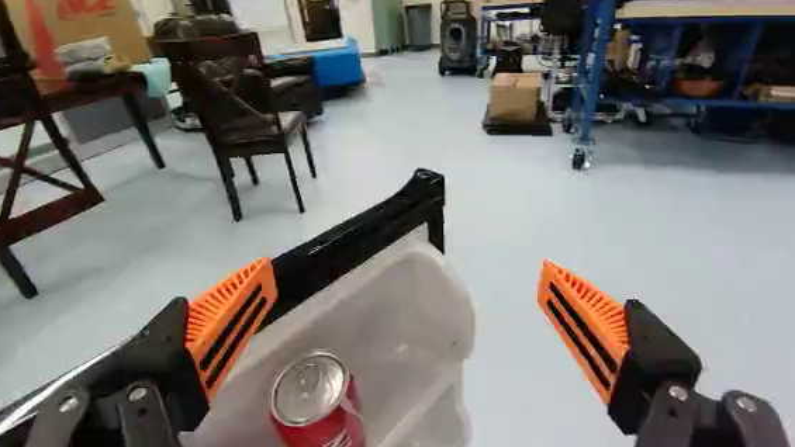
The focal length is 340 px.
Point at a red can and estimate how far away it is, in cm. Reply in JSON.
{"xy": [317, 418], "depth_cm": 21.4}
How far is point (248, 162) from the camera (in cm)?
220.0
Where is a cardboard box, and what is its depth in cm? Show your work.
Pixel: (514, 93)
Edges: (490, 97), (539, 97)
Apparent span = 539 − 490 = 49 px
Real span ≈ 38.3 cm
Distance = focal length × real span / apparent span = 340 × 38.3 / 49 = 265.8 cm
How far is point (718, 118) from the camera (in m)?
2.278
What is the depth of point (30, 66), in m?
1.309
